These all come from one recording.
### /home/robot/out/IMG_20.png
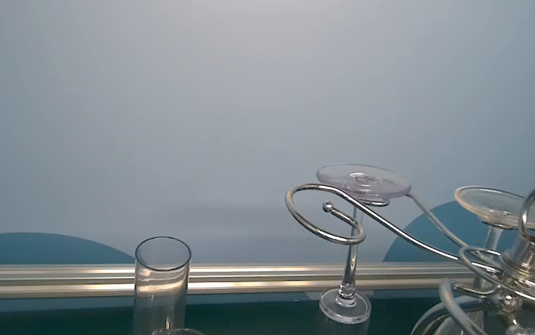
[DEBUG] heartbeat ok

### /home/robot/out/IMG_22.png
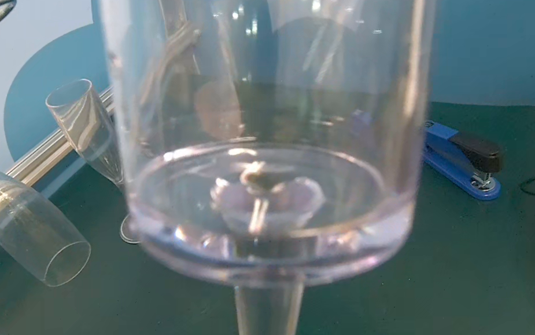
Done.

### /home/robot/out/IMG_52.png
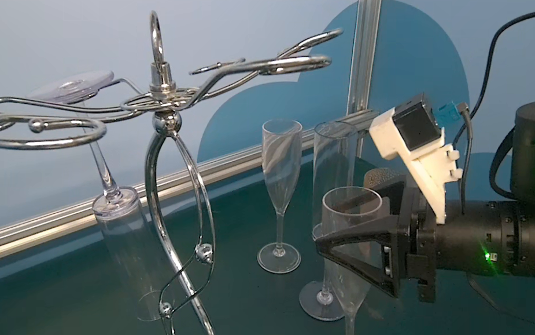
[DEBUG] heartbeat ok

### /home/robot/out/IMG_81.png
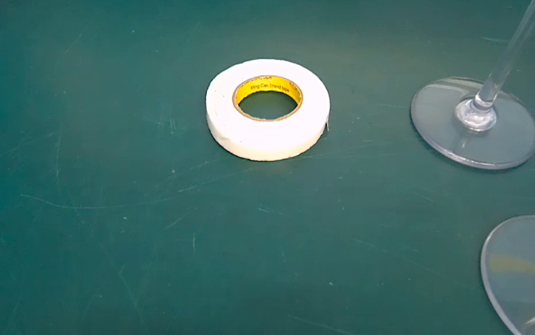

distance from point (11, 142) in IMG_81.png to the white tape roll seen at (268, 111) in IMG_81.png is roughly 15.1 centimetres
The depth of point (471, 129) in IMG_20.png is 61.6 centimetres.
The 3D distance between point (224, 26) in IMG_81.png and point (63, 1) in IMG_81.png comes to 13.6 centimetres.
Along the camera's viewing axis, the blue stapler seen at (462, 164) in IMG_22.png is 50.0 centimetres out.
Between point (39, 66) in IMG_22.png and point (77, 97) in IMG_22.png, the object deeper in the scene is point (39, 66) in IMG_22.png.
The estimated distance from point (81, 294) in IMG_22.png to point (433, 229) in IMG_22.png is 45.0 centimetres.
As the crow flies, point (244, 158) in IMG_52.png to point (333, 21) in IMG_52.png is 34.0 centimetres.
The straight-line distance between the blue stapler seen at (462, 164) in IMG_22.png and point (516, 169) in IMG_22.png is 8.0 centimetres.
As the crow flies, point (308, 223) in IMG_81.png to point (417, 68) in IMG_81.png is 14.5 centimetres.
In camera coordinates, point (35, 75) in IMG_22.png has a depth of 62.2 centimetres.
